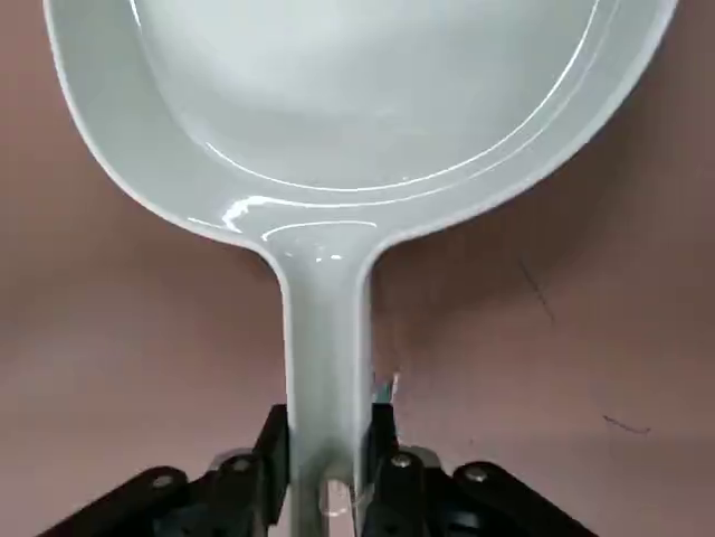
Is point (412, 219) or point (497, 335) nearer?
point (412, 219)

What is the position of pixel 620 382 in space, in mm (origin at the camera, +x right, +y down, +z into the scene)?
(119, 51, 195)

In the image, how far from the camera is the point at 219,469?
0.349 ft

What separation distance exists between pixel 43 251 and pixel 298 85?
18.3 centimetres

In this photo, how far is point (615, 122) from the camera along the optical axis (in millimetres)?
171

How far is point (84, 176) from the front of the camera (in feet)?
0.763

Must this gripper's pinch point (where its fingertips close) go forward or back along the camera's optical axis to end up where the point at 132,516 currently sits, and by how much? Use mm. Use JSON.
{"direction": "back", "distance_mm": 65}

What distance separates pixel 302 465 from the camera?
140 mm

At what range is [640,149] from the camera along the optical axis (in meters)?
0.171

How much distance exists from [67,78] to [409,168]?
0.446 feet

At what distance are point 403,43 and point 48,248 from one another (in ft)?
0.746

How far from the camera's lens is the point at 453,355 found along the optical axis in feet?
0.690

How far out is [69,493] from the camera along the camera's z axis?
11.79 inches

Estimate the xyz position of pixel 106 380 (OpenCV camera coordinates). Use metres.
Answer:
(-0.156, 0.068, 0.266)

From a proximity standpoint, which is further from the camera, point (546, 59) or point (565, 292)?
point (565, 292)

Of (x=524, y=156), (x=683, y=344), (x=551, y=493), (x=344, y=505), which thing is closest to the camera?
(x=344, y=505)

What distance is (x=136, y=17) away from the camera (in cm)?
19.1

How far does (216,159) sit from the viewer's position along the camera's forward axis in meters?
0.197

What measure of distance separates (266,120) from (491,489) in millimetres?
173

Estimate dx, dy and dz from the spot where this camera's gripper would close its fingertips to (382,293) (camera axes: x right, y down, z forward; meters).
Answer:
(0.020, -0.043, 0.055)

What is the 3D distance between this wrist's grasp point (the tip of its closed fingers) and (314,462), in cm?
1.8

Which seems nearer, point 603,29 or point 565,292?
point 603,29

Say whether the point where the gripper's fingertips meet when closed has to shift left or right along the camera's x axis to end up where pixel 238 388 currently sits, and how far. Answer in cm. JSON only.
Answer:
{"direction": "left", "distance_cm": 6.0}

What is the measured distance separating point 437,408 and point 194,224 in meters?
0.147

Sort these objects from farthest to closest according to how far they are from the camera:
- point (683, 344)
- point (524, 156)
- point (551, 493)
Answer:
1. point (551, 493)
2. point (683, 344)
3. point (524, 156)

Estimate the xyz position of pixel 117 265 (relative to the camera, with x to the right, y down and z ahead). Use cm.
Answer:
(-13.6, -0.3, 24.2)

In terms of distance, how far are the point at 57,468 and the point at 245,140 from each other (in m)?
0.268
